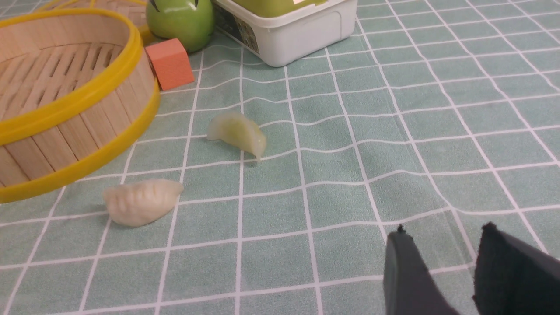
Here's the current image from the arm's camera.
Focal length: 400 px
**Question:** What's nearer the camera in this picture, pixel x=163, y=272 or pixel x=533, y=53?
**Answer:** Pixel x=163, y=272

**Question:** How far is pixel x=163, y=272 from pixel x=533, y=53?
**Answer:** 40.5 centimeters

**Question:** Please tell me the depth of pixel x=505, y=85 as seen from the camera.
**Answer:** 37.1 centimeters

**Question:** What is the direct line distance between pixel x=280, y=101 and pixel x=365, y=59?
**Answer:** 11.3 centimeters

